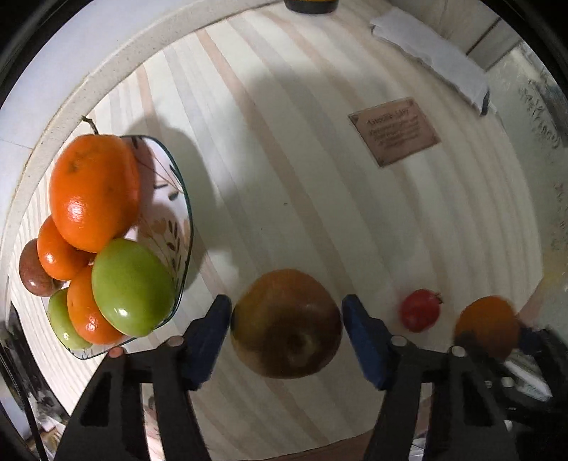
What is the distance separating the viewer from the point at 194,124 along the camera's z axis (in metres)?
0.149

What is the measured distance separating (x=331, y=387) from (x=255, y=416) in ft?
0.254

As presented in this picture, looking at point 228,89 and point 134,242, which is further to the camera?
point 228,89

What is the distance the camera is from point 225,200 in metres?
0.149

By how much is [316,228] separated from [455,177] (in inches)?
5.31

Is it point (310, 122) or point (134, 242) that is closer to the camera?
point (134, 242)

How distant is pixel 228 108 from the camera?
0.147 metres

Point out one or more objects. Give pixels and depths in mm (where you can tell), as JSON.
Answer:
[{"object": "striped table", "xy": [319, 177], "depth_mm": 146}, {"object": "dark reddish fruit", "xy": [32, 271]}, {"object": "glass bowl", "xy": [181, 198]}, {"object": "large brownish apple", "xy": [285, 325], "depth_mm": 95}]

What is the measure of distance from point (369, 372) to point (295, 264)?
89 mm

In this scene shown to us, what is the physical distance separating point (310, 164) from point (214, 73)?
0.128m

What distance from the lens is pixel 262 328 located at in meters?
0.096

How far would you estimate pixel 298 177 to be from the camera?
146 millimetres

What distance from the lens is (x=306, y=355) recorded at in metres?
0.096

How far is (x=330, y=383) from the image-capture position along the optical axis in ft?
0.487

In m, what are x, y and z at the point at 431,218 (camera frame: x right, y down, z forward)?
(0.114, -0.017, 0.142)

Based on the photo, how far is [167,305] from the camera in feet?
0.367

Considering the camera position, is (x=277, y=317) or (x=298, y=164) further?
(x=298, y=164)

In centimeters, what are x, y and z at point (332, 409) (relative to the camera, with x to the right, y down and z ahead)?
(4.2, 15.1, 14.9)
